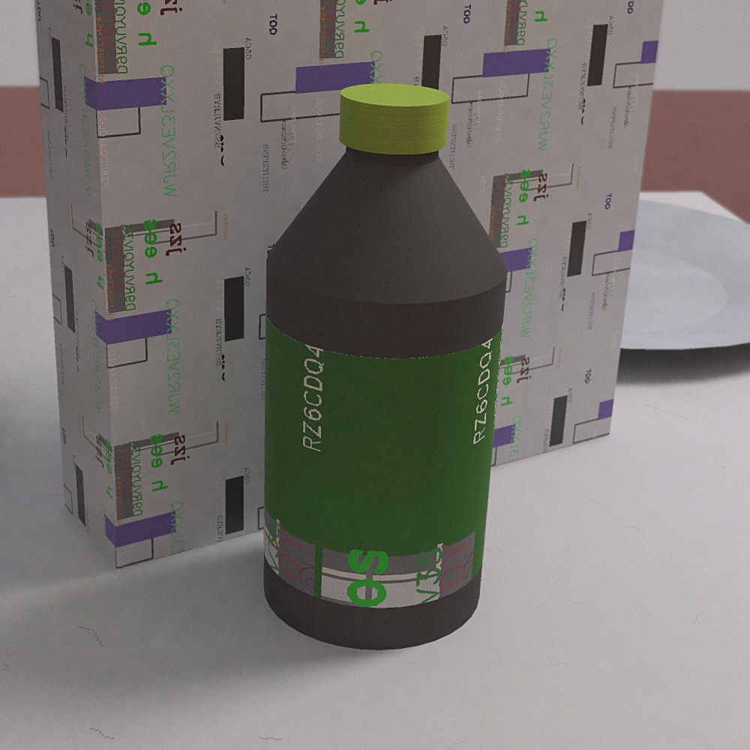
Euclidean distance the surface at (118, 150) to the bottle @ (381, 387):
10.2 cm.
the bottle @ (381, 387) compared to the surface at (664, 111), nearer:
The bottle @ (381, 387).
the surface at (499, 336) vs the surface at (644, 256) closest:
The surface at (499, 336).
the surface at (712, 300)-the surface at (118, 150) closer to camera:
The surface at (118, 150).
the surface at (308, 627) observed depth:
39.7 cm.
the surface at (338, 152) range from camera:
41.5 cm.
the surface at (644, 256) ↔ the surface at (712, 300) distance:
7.2 cm.
